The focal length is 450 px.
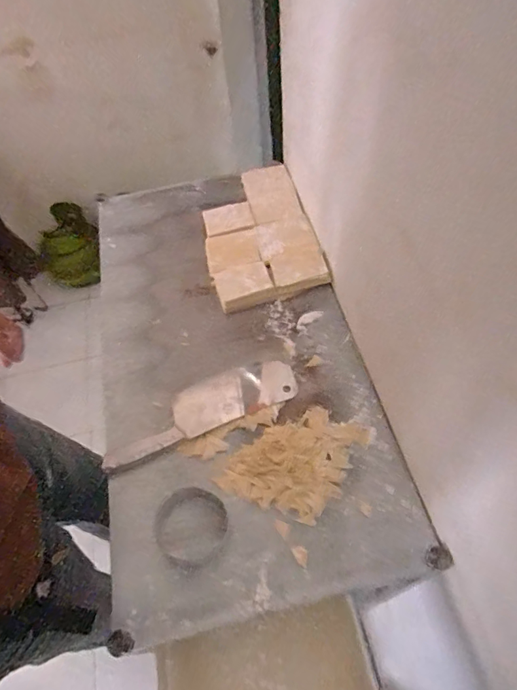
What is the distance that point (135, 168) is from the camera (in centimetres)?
165.8

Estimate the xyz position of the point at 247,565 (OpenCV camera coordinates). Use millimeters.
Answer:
(-13, 258, 523)

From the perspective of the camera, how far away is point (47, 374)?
1.54 m

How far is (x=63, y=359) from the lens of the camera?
1589 millimetres

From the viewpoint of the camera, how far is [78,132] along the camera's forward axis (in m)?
1.55

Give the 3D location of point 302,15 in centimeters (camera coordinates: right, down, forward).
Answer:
(5.8, -44.2, 59.9)

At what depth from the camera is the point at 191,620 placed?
1.621ft

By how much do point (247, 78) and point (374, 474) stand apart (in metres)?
1.33

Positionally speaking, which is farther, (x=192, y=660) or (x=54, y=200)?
(x=54, y=200)

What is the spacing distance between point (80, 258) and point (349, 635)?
1548 millimetres

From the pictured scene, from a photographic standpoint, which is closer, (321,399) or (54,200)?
(321,399)

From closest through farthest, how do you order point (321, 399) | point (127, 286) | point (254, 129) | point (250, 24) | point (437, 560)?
point (437, 560) < point (321, 399) < point (127, 286) < point (250, 24) < point (254, 129)

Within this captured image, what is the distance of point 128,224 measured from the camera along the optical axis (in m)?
0.87

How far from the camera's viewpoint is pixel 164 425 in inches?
24.48

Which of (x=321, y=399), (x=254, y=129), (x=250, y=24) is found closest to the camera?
(x=321, y=399)

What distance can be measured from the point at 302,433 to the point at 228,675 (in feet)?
0.97

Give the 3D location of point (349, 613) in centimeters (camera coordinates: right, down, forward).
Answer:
(10.8, 32.1, 53.4)

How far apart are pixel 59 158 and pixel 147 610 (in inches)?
60.48

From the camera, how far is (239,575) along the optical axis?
20.34 inches

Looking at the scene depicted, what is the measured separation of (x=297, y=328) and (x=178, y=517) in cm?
32.6

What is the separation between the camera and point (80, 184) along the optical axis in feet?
5.31

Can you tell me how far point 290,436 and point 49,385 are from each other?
1.19 meters

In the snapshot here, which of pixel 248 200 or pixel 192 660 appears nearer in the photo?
pixel 192 660
